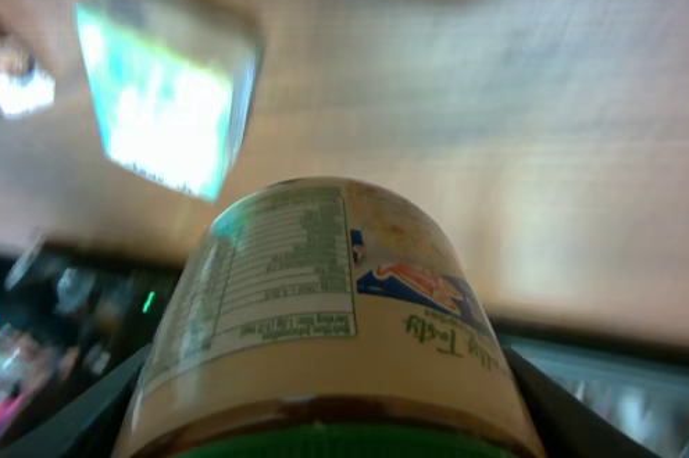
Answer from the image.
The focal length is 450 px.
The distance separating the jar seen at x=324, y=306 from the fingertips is 32 millimetres.
